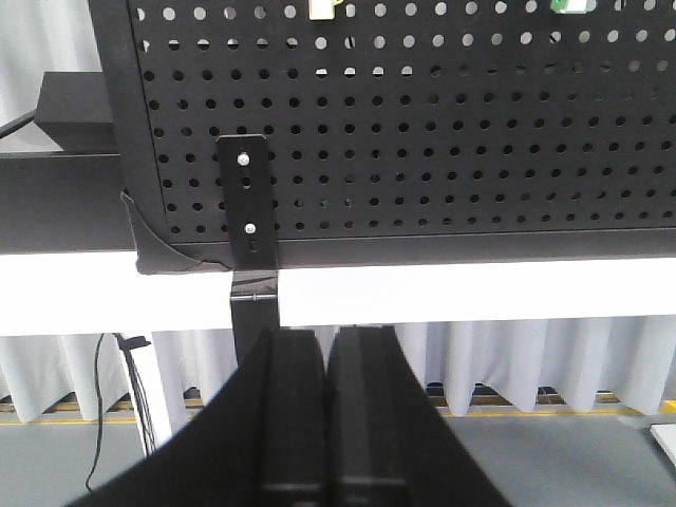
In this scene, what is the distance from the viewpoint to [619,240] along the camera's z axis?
14.13 inches

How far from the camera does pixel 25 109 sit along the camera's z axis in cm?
100.2

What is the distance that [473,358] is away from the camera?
1.264 meters

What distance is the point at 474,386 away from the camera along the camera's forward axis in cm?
141.1

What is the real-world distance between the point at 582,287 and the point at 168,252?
0.280 meters

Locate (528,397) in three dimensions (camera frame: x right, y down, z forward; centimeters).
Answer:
(50.0, 40.9, 130.1)

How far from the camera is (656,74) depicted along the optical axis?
31.2cm

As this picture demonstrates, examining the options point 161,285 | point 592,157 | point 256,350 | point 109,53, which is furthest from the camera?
point 161,285

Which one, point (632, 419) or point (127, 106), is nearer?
point (127, 106)

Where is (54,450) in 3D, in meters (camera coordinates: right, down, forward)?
(-0.636, 0.512, 1.236)

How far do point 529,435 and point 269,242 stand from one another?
117.5cm

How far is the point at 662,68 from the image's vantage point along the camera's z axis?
307mm

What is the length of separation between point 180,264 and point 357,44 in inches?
7.18

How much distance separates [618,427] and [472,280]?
1206 millimetres

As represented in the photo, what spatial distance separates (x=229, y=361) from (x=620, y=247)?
1.040m

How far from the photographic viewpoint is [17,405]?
49.91 inches

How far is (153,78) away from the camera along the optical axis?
29.8cm

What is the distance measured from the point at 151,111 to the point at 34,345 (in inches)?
45.96

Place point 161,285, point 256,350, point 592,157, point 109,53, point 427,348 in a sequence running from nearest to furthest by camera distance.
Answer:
point 256,350
point 109,53
point 592,157
point 161,285
point 427,348

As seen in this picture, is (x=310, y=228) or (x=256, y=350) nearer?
(x=256, y=350)

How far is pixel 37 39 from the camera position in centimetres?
98.7

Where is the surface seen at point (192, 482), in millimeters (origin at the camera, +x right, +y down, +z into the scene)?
(-16, 30, 64)
